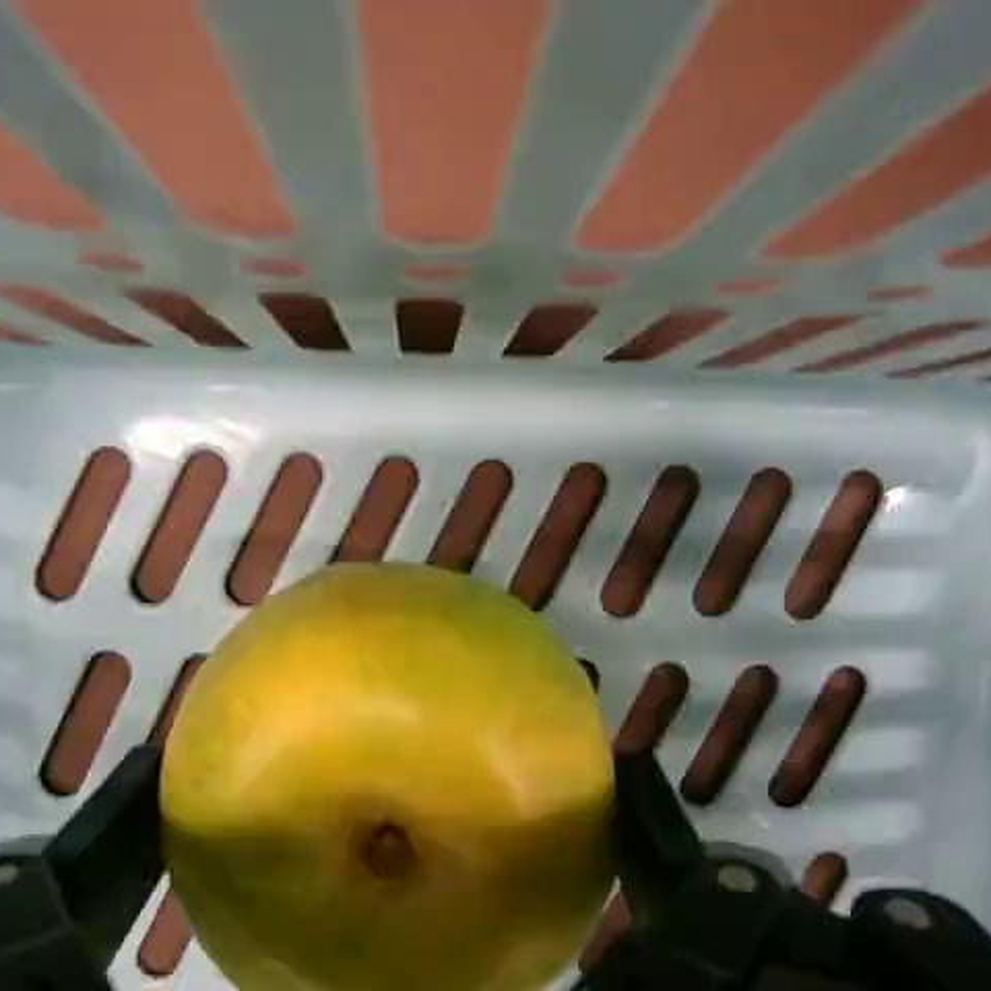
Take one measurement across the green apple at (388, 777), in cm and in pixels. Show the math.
Real span: about 7.1 cm
Opposite edges: (160, 777), (612, 777)
Apparent span = 612 - 160 = 452 px
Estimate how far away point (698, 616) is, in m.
0.19
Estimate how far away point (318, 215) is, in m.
0.08
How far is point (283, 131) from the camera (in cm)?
6.0
